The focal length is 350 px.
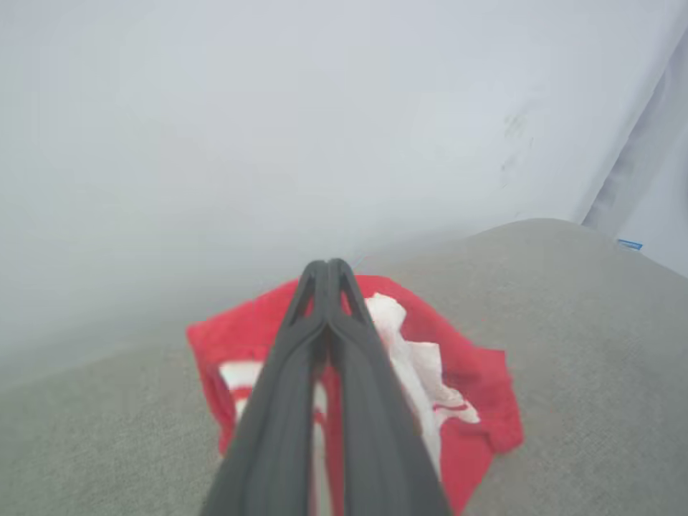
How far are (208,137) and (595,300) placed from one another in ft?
1.54

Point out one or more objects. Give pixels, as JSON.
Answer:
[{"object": "garment", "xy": [484, 390]}]

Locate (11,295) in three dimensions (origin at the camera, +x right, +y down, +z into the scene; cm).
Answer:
(-35.9, 4.1, 36.5)

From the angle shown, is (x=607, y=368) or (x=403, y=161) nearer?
(x=607, y=368)

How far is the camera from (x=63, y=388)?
258 mm

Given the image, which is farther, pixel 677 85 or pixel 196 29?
pixel 677 85

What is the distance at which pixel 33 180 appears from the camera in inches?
12.53

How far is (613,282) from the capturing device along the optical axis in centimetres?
43.6

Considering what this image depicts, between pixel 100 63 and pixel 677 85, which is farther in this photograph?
pixel 677 85

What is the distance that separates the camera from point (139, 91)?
319 millimetres

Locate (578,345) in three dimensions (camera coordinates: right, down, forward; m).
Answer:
(0.223, 0.084, 0.332)

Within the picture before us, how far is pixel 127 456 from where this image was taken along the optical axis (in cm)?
21.8

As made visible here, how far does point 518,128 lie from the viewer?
1.966ft

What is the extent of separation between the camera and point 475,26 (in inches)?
17.64

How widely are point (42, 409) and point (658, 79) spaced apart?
1.13 metres

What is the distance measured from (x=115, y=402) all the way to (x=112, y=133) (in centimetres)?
24.4

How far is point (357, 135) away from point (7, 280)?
42.8 cm

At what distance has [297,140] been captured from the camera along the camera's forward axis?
421 mm
